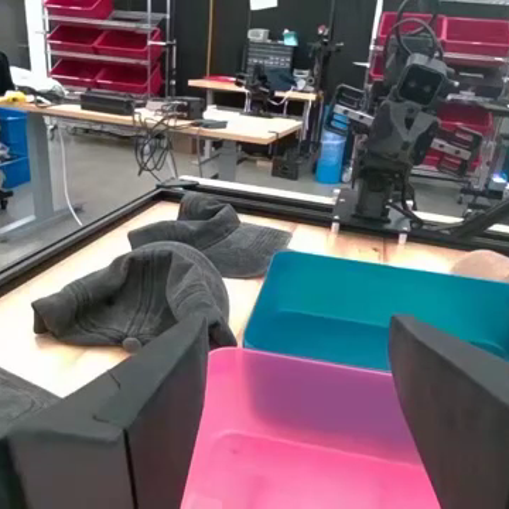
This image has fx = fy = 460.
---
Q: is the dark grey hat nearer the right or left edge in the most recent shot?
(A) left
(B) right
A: (A) left
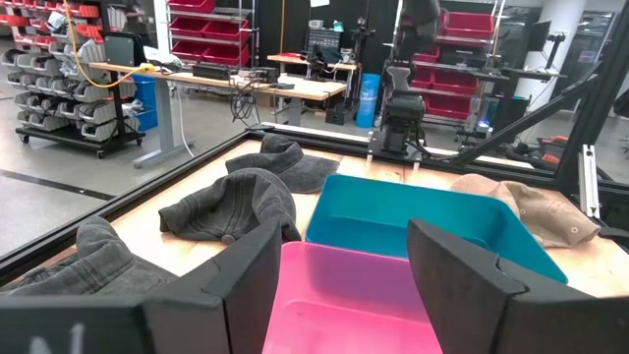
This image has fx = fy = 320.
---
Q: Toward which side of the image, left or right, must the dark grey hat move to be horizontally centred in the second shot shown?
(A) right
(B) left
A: (A) right
